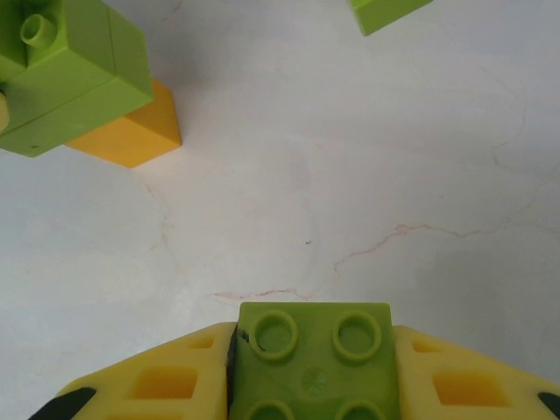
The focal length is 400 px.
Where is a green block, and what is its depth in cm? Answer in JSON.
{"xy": [316, 375], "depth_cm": 7.5}
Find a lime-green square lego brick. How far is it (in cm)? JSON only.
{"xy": [5, 50], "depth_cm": 11.4}
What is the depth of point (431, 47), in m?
0.160
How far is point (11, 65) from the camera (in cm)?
11.6
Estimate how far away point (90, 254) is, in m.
0.198
